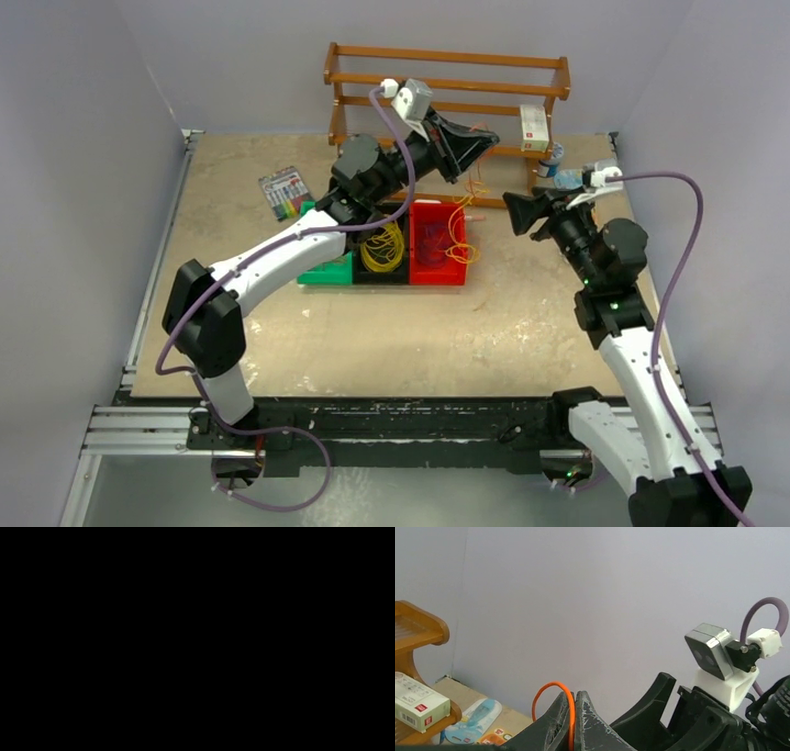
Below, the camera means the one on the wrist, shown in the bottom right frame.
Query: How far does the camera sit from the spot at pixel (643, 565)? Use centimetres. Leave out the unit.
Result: 56.9
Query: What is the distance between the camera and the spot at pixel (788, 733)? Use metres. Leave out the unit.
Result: 0.233
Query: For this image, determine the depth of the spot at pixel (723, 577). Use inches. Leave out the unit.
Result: 21.1
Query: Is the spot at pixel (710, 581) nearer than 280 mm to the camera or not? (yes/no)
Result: No
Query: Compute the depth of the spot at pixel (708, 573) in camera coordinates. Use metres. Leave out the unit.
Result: 0.542
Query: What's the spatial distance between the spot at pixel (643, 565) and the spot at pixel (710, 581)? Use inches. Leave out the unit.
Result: 5.3
